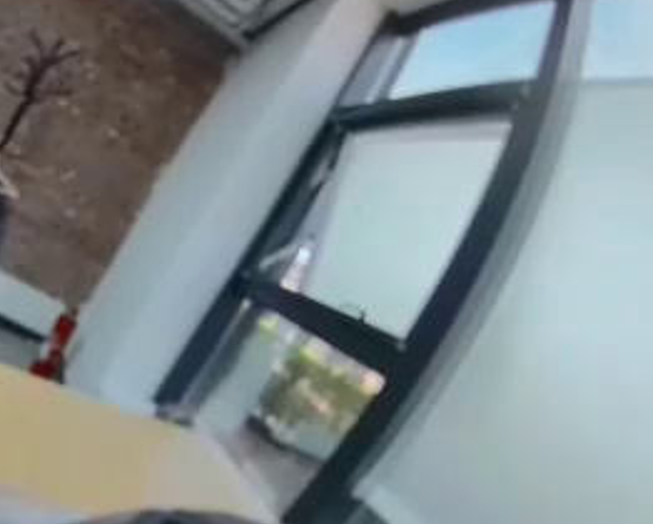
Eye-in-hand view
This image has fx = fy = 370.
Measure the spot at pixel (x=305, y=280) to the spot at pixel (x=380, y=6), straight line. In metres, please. Around 1.465 metres.
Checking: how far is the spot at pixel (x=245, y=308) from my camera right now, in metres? Maybe 1.584 metres.
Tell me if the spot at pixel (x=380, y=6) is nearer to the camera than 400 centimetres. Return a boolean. true
